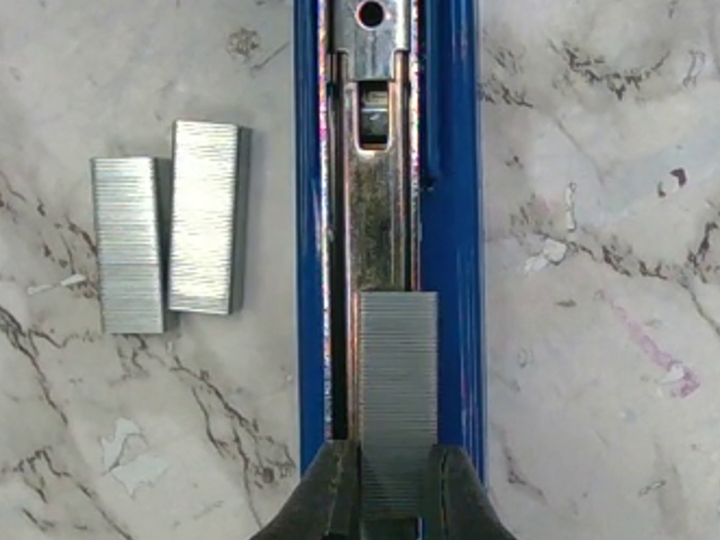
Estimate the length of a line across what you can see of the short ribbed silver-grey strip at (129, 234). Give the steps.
Physical size ≈ 3.3 cm
Edges: (125, 160), (136, 334)
Size in the image = √((136 - 125)² + (334 - 160)²) = 174 px
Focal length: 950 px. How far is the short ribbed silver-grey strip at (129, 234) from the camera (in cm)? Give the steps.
Depth = focal length × physical size / size in the image = 950 × 3.3 / 174 = 18.0 cm
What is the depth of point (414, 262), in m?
0.154
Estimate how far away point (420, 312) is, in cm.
15.0
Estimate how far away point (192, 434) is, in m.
0.189
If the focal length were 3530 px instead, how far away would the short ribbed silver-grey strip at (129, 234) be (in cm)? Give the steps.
Depth = focal length × physical size / size in the image = 3530 × 3.3 / 174 = 66.9 cm
